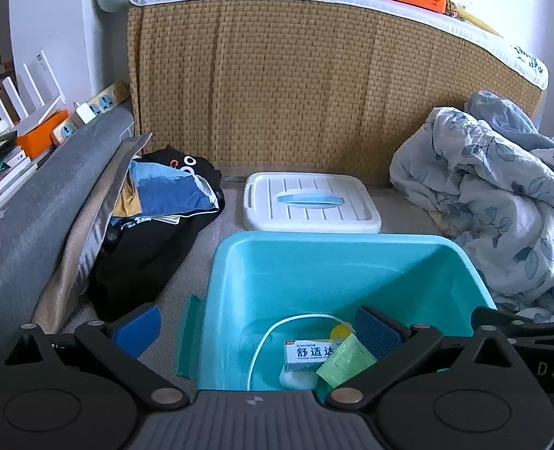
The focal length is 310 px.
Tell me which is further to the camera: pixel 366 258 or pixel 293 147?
pixel 293 147

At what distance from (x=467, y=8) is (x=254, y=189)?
2.810ft

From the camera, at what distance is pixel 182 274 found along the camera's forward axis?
454 mm

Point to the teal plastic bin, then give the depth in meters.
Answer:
[345,260], 0.307 meters

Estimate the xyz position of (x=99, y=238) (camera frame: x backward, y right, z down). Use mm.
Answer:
(-411, -267, 19)

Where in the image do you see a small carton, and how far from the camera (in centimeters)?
(306, 355), 30.4 centimeters

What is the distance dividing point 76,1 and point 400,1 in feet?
2.51

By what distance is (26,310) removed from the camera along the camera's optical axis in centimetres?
27.2

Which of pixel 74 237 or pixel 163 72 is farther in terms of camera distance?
pixel 163 72

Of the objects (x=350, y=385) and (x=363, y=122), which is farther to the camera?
(x=363, y=122)

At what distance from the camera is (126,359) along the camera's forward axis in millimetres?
69

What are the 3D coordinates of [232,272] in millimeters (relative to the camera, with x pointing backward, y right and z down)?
(-277, -41, 43)

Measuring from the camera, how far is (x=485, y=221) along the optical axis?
474mm

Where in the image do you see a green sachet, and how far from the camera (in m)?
(347,361), 0.297 m

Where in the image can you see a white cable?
[263,338]

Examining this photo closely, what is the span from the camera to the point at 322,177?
68.9 cm

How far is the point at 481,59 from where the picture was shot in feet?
1.91

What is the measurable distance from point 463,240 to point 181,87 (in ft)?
2.13

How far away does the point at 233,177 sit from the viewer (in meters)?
0.70

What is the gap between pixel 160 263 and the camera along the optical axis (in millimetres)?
446

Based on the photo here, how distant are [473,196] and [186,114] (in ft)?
2.00
